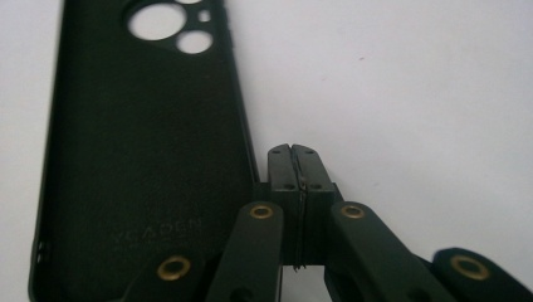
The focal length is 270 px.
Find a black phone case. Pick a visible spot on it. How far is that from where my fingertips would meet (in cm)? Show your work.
Where the fingertips would meet: pixel (287, 172), depth: about 11.2 cm
Black phone case: pixel (150, 176), depth: about 9.9 cm
Forward = object depth - fingertip depth = 9.9 - 11.2 = -1.3 cm
Right of the fingertips: about -5.1 cm
Down from the fingertips: about 0.1 cm
Total distance = sqrt(forward^2 + right^2 + down^2) = sqrt((-1.3)^2 + (-5.1)^2 + 0.1^2) = 5.3 cm
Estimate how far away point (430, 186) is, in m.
0.117
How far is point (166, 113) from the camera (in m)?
0.111
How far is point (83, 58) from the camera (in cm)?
12.4
